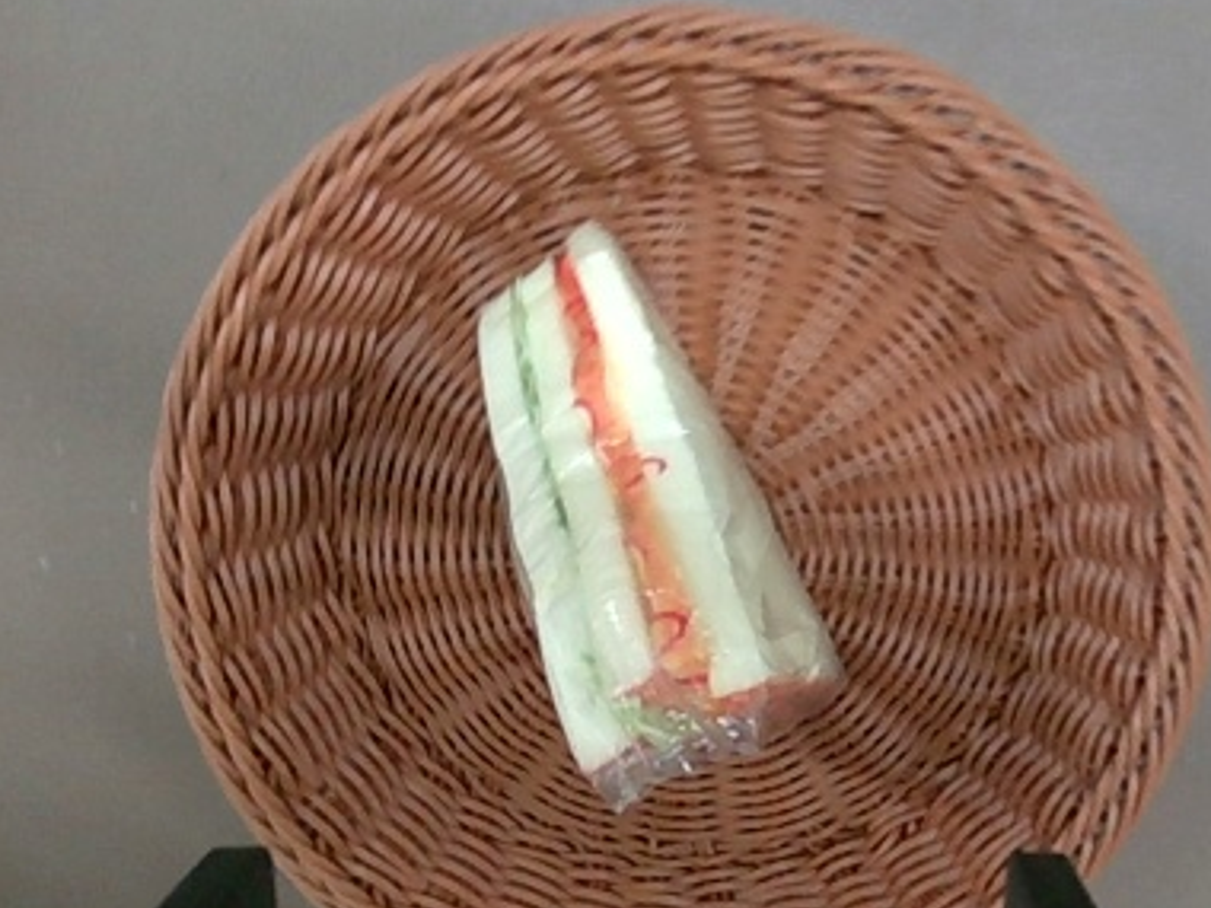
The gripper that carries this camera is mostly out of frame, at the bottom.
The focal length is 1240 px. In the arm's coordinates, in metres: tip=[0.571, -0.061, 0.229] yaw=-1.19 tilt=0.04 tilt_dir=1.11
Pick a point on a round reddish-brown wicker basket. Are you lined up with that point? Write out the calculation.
Round reddish-brown wicker basket: at (989, 399)
Spot straight below the gripper: (694, 649)
Offset right in the picture ≈ 0.083 m
Offset up in the picture ≈ 0.044 m
Picture right, in the arm's axes = (cos(yaw), sin(yaw)) = (cos(-1.19), sin(-1.19)) = (0.372, -0.928)
Picture up, in the arm's axes = (-sin(yaw), cos(yaw)) = (0.928, 0.372)
Move = offset right * picture right + offset up * picture up = 0.083 * (0.372, -0.928) + 0.044 * (0.928, 0.372) = (0.072, -0.061) m
Target = tip + move = (0.571, -0.061) + (0.072, -0.061) = (0.643, -0.122) m
Distance to move = sqrt(0.072^2 + (-0.061)^2) = 0.094 m
Lined up (within 0.02 m)? 0.094 >= 0.02, so no
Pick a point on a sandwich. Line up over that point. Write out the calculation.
Sandwich: at (642, 524)
Spot straight below the gripper: (694, 649)
Offset right in the picture ≈ -0.013 m
Offset up in the picture ≈ 0.025 m
Picture right, in the arm's axes = (cos(yaw), sin(yaw)) = (cos(-1.19), sin(-1.19)) = (0.372, -0.928)
Picture up, in the arm's axes = (-sin(yaw), cos(yaw)) = (0.928, 0.372)
Move = offset right * picture right + offset up * picture up = -0.013 * (0.372, -0.928) + 0.025 * (0.928, 0.372) = (0.018, 0.021) m
Target = tip + move = (0.571, -0.061) + (0.018, 0.021) = (0.589, -0.040) m
Distance to move = sqrt(0.018^2 + 0.021^2) = 0.028 m
Lined up already (within 0.02 m)? 0.028 >= 0.02, so no
